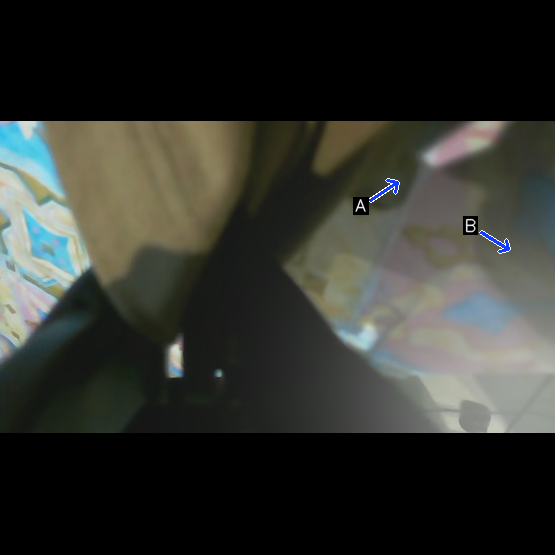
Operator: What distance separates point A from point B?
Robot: 29 millimeters
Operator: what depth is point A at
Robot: 122 millimeters
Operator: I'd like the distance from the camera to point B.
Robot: 122 millimeters
